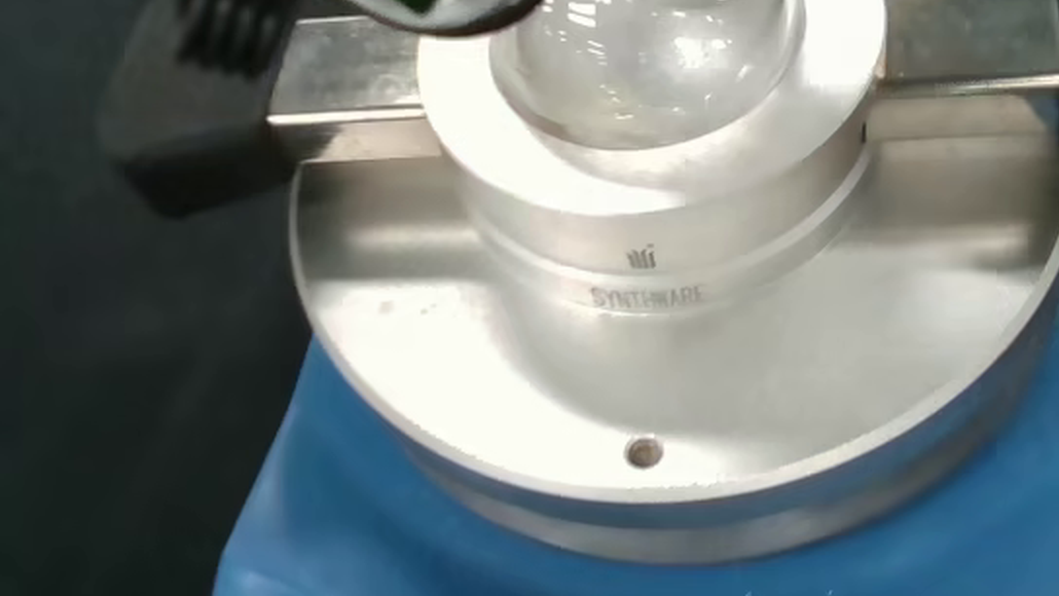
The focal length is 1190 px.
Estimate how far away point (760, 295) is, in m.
0.196
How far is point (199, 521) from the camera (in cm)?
29.2
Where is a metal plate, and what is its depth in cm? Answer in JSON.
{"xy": [803, 406], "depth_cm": 18.6}
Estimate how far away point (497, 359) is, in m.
0.199
